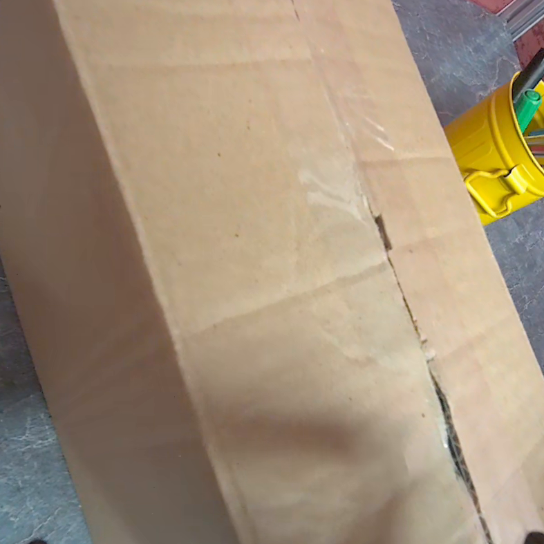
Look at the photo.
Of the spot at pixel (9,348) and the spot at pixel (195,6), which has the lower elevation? The spot at pixel (9,348)
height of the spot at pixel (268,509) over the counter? 16.5 cm
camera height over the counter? 25.8 cm
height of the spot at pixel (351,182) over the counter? 17.0 cm
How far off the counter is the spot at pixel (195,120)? 16.8 cm
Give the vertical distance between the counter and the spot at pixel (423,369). 16.9 cm
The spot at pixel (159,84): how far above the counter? 16.7 cm
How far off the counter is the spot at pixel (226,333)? 16.6 cm
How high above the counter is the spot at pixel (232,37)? 17.0 cm
